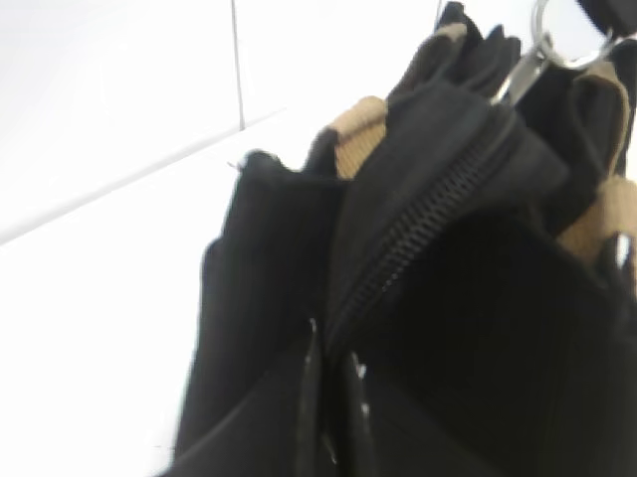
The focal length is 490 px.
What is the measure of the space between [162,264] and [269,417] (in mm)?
317

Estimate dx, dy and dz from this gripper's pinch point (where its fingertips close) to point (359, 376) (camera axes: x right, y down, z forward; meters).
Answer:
(0.005, -0.005, -0.032)

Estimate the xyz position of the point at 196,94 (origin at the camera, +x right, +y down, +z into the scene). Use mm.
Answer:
(-119, -124, 468)

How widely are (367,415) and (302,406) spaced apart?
0.011 meters

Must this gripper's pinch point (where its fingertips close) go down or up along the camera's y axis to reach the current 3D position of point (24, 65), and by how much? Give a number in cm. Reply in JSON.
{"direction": "up", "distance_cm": 14.2}

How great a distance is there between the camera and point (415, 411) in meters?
0.079

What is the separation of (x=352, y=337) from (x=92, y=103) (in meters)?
0.363

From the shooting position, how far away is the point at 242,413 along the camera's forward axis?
7.8 cm

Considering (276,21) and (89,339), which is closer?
(89,339)

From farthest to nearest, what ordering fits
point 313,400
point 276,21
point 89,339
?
point 276,21 → point 89,339 → point 313,400

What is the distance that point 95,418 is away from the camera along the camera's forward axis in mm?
282

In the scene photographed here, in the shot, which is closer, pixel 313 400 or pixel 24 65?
pixel 313 400

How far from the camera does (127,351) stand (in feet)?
1.034

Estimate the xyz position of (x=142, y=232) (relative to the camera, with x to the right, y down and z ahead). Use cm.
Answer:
(-14.5, 0.6, 39.8)

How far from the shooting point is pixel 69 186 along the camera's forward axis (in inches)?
16.23

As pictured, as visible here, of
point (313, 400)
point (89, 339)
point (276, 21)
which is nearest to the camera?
point (313, 400)

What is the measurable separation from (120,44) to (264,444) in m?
0.390

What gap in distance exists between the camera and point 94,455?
0.268 metres

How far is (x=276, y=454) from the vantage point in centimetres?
6.6

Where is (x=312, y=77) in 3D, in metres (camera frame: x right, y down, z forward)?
(-0.012, -0.182, 0.603)

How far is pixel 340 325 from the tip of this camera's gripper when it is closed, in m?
0.022

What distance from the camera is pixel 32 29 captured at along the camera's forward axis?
330mm

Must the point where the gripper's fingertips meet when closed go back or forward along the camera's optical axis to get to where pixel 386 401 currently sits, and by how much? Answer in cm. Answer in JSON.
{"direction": "back", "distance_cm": 3.9}

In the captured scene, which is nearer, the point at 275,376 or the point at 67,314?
the point at 275,376

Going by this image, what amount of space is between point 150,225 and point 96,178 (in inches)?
2.88

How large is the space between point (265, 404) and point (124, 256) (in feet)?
1.078

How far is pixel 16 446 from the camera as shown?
0.268 metres
